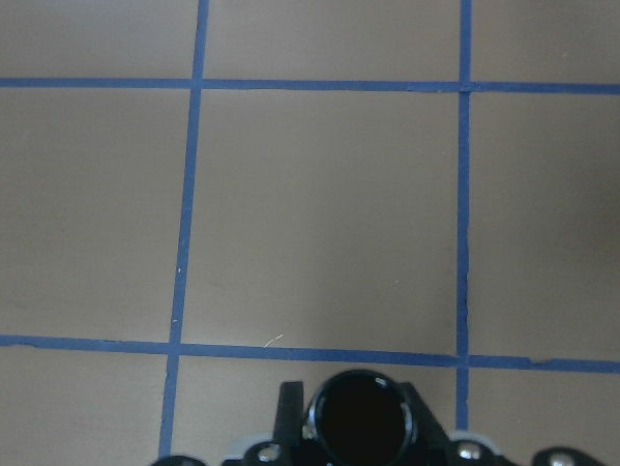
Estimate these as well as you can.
Of pixel (394, 456) and pixel (296, 22), which sits deeper in the scene? The farther one is pixel (296, 22).
Estimate the distance between the camera and pixel (323, 441). Use mm. Estimated at 126 mm.
Is pixel (27, 327) nearer than 240 mm to the camera or not? no
